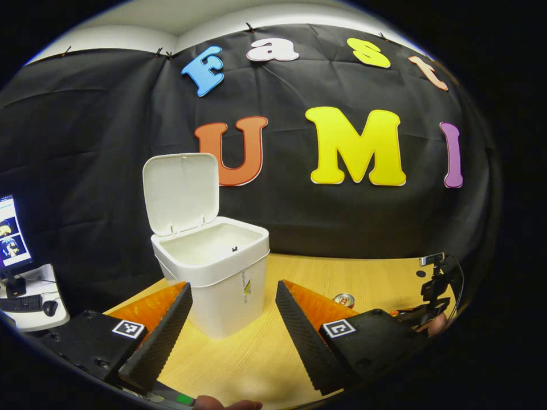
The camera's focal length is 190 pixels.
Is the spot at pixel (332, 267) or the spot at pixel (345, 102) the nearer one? spot at pixel (345, 102)
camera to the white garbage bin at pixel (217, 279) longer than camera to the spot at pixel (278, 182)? no
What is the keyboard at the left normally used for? It is used for typing on a computer.
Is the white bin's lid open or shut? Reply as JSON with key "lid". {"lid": "open"}
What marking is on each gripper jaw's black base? a black and white square tag
